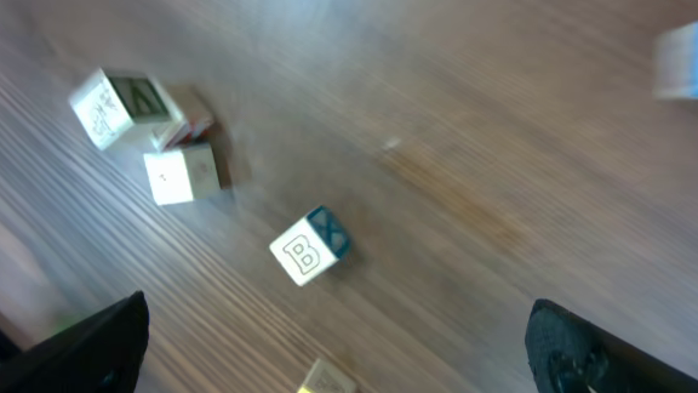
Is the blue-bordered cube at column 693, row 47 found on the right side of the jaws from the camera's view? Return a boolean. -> True
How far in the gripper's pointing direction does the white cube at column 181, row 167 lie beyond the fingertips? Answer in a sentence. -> The fingertips would come level with the white cube at column 181, row 167 after a forward move of 14.1 centimetres.
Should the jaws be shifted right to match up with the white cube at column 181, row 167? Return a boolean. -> False
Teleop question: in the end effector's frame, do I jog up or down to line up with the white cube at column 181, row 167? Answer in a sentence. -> In the gripper's own frame, the vertical direction toward the white cube at column 181, row 167 is down.
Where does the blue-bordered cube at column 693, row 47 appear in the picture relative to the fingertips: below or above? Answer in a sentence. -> The blue-bordered cube at column 693, row 47 appears above the fingertips in the picture.
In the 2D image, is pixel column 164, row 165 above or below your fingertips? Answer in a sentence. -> In the 2D image, pixel column 164, row 165 is above the fingertips.
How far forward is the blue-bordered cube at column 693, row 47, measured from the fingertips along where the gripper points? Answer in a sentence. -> Along where the gripper points, the separation between its tips and the blue-bordered cube at column 693, row 47 is 8.7 centimetres.
